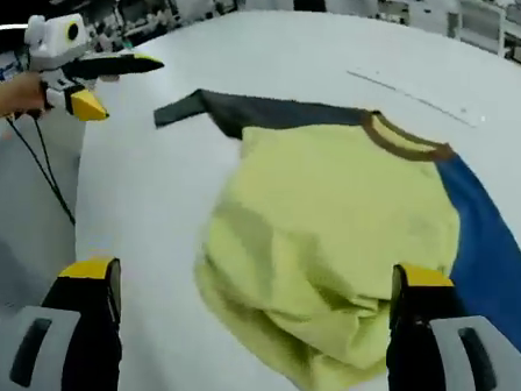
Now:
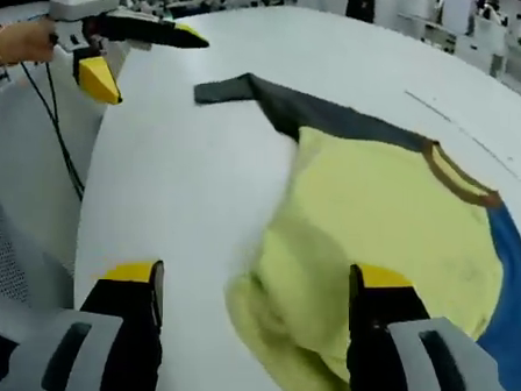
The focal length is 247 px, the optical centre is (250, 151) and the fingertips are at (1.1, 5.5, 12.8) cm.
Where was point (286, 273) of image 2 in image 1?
[232, 251]
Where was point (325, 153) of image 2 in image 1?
[262, 146]
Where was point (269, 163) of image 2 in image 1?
[219, 166]
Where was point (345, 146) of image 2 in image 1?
[284, 135]
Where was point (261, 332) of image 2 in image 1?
[225, 302]
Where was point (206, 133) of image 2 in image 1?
[165, 151]
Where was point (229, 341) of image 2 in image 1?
[200, 315]
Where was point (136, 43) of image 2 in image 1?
[107, 77]
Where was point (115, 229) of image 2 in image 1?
[103, 242]
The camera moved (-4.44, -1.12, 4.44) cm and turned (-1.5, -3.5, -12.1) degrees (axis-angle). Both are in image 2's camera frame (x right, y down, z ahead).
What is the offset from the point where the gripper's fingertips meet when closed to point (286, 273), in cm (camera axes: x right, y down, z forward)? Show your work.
Match in image 1: (232, 251)
Lens distortion: too large to triangulate
Depth by eye ≈ 13.7 cm
Right of the camera ≈ 2.2 cm
Down from the camera ≈ 7.5 cm
From the fingertips = (right, down, depth) − fingertips = (2.2, 7.5, 13.7) − (1.1, 5.5, 12.8) = (1.1, 2.0, 0.9) cm
Between the fingers? no
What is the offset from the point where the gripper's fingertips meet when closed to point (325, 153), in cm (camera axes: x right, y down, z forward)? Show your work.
Match in image 1: (262, 146)
Lens distortion: small
Corrected for the turn = (262, 146) rotated by (1.5, 3.5, 12.1) degrees = (279, 144)
Disparity in x = 279 − 325 = -46 px
Pixels from centre = 279 − 250 = 29 px
Depth = (focal length × move right − pixels from centre × move ahead) / disparity = (247 × (-4.44) − 29 × 4.44) / (-46) = (-1096.68 − 128.76) / (-46) = -1225.44 / (-46) = 26.6 cm
Right of the camera ≈ 8.3 cm
Down from the camera ≈ 0.2 cm
From the fingertips = (right, down, depth) − fingertips = (8.3, 0.2, 26.6) − (1.1, 5.5, 12.8) = (7.2, -5.3, 13.8) cm
Between the fingers? no
